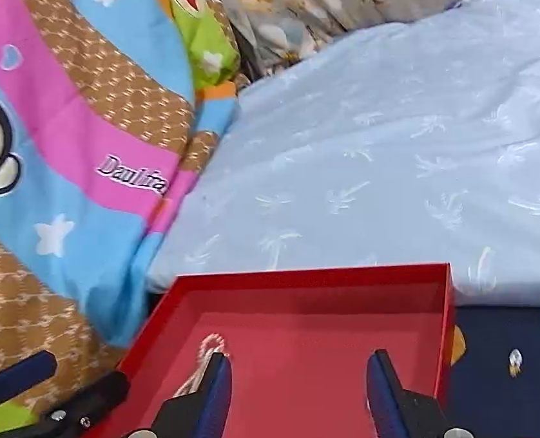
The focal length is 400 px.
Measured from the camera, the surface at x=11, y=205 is 42.9 centimetres away.
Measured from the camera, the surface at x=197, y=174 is 55.7 centimetres away.
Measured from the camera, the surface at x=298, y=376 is 27.2 centimetres away.
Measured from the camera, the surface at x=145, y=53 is 63.1 centimetres away.
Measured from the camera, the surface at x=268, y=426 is 24.6 centimetres away.
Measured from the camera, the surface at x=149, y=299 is 42.7 centimetres away.
